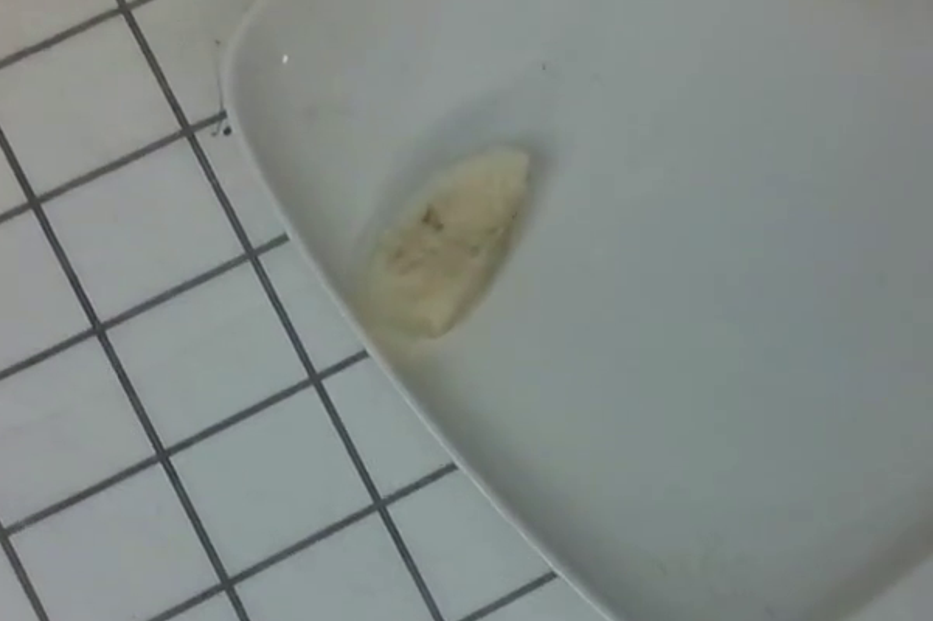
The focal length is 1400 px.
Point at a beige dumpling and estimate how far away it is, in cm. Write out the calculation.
Pixel: (444, 244)
Endpoints: (391, 328), (503, 148)
Size in pixels = √((503 - 391)² + (328 - 148)²) = 212 px
Real size ≈ 5.7 cm
Distance from the camera = focal length · real size / size in pixels = 1400 · 5.7 / 212 = 37.6 cm
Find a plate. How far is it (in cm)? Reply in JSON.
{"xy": [893, 213], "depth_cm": 41.0}
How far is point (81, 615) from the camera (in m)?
0.38
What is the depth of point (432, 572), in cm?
39.0
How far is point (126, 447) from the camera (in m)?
0.39
